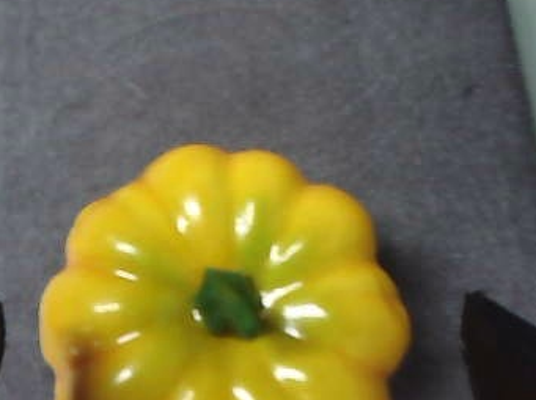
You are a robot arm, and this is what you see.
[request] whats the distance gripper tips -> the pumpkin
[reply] 0.3 cm
